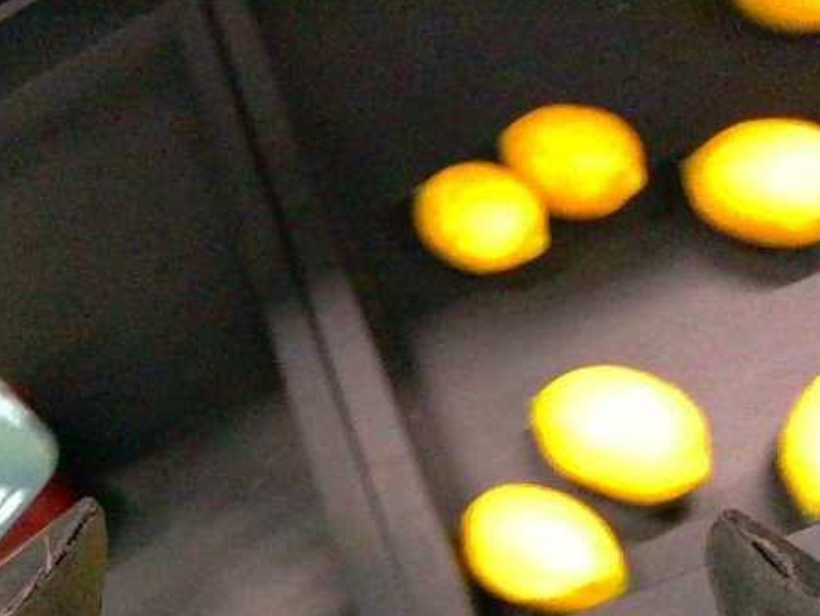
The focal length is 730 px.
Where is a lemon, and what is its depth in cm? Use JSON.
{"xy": [535, 547], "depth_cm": 32.3}
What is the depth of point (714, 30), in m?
0.483
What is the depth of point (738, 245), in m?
0.408
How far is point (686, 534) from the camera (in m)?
0.339
